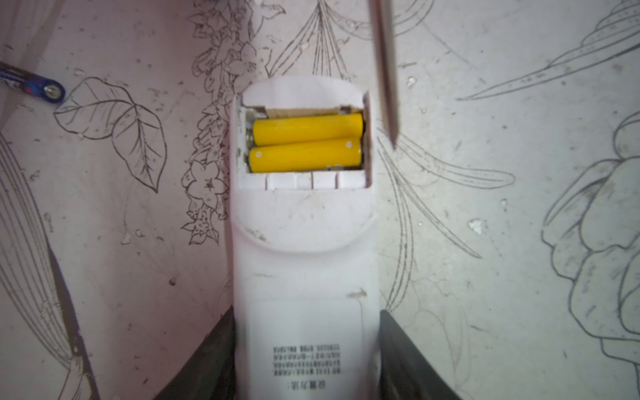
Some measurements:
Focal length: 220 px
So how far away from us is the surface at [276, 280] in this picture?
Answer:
8.2 cm
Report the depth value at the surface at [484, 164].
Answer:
9.5 cm
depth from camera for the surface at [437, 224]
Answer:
9.6 cm
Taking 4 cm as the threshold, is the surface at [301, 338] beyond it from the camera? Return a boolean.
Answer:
true
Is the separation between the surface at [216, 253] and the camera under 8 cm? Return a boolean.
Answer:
false
